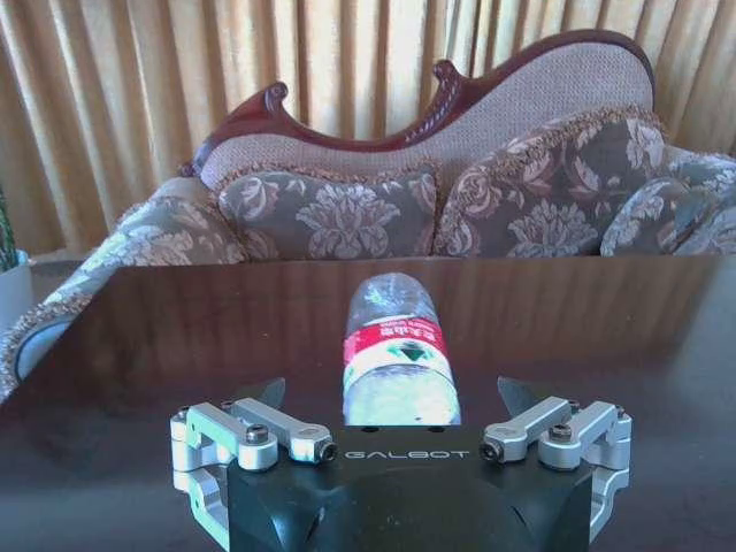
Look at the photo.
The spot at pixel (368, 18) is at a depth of 188.9 cm.
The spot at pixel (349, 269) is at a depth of 47.9 cm.
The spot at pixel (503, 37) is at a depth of 202.1 cm.
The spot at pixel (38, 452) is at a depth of 26.7 cm.
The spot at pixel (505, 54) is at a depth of 205.0 cm.
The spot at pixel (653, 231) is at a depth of 122.1 cm.
